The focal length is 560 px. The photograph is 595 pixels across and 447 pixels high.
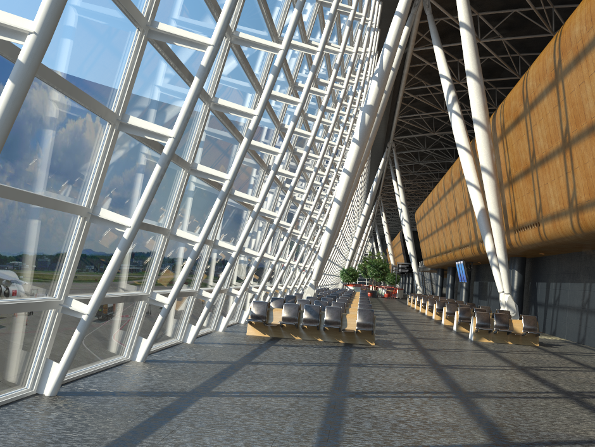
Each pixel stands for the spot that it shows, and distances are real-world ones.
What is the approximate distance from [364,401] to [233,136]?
6.18 meters

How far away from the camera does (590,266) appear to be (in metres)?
17.8

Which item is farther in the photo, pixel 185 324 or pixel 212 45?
pixel 185 324

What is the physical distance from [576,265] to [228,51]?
1483 cm

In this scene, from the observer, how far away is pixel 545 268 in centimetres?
2216

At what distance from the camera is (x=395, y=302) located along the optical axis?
146 feet

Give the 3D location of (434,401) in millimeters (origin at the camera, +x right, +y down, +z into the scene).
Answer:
(1888, 2435, 7493)

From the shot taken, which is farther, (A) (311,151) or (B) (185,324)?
(A) (311,151)

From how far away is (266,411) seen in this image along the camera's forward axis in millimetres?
6274

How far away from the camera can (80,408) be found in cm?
587

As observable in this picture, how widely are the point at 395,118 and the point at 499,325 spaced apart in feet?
102

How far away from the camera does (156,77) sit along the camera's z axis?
738cm

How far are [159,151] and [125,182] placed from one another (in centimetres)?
80

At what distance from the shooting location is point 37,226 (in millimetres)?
5714

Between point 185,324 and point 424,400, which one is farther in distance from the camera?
point 185,324

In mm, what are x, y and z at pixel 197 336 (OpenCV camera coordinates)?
(-2341, 2640, 12893)

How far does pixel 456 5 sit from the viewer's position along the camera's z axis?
32.3 m

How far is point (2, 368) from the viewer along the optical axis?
577 cm

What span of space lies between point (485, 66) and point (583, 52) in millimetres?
30694

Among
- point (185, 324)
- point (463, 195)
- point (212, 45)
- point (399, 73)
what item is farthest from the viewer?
point (399, 73)

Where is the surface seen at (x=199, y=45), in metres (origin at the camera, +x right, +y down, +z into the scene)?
(-1.12, -2.01, 6.58)

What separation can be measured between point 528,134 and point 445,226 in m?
17.8

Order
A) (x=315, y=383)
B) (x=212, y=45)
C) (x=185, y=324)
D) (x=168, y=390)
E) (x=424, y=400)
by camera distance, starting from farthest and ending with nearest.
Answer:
(x=185, y=324) > (x=315, y=383) > (x=424, y=400) > (x=168, y=390) > (x=212, y=45)
